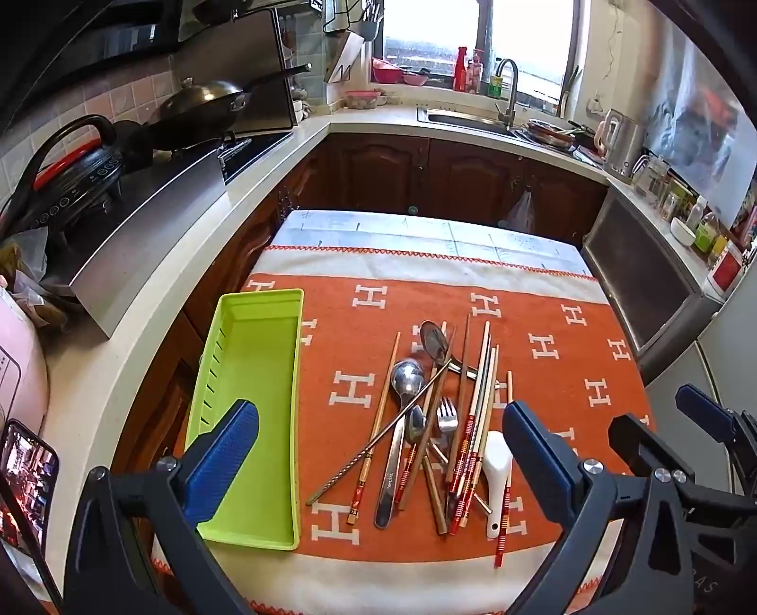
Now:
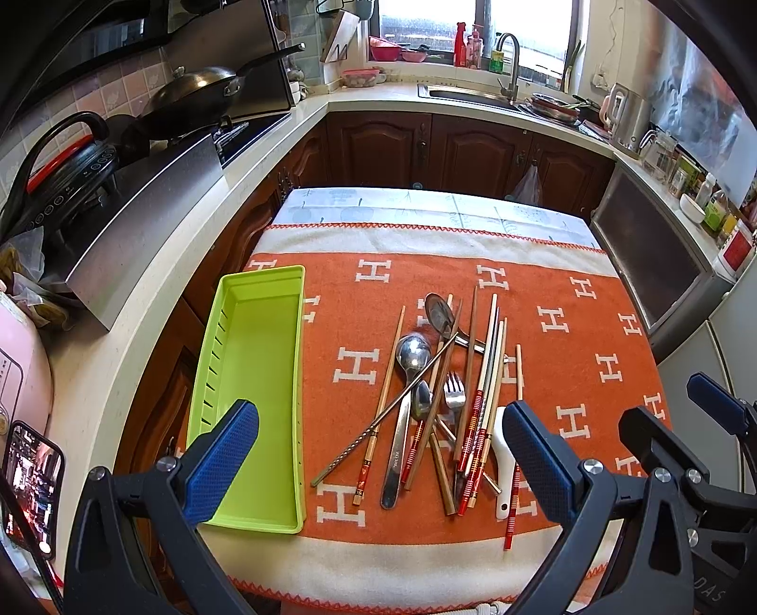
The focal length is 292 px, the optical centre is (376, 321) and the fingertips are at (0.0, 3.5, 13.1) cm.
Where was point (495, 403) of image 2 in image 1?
[486, 427]
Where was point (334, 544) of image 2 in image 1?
[329, 561]
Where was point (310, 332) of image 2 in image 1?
[307, 355]
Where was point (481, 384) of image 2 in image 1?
[473, 409]
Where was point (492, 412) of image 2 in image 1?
[484, 436]
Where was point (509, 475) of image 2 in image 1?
[500, 496]
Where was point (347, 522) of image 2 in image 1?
[342, 540]
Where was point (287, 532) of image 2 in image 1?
[283, 549]
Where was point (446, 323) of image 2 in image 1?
[440, 350]
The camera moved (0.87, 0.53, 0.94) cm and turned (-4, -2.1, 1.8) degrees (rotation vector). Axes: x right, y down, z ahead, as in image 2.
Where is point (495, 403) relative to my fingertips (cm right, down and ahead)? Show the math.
In image 1: (486, 427)
Lens distortion: too large to triangulate
Depth by eye ~ 28.1 cm
Right of the camera ~ 12.5 cm
Down from the camera ~ 8.6 cm
Offset = (right, down, depth) - fingertips = (12.5, 8.6, 28.1) - (0.0, 3.5, 13.1) = (12.5, 5.1, 15.0) cm
Between the fingers? no
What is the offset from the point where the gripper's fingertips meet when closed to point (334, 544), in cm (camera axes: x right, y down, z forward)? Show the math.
In image 1: (329, 561)
Lens distortion: too large to triangulate
Depth by eye ~ 21.2 cm
Right of the camera ~ -4.0 cm
Down from the camera ~ 20.8 cm
Offset = (right, down, depth) - fingertips = (-4.0, 20.8, 21.2) - (0.0, 3.5, 13.1) = (-4.0, 17.3, 8.1) cm
Between the fingers? no
